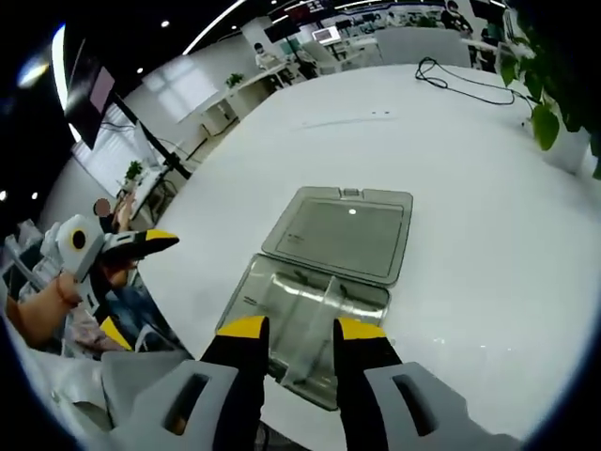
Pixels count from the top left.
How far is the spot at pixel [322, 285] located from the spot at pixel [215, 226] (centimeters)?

28.3 cm.

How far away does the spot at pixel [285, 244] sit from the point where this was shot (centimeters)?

24.6 cm.

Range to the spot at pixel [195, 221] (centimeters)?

45.7 cm.

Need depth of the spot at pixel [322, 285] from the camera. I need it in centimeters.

21.8 cm.

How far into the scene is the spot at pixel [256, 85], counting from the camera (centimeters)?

314.2 cm.

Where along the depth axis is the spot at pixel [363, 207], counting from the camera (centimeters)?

23.7 cm.

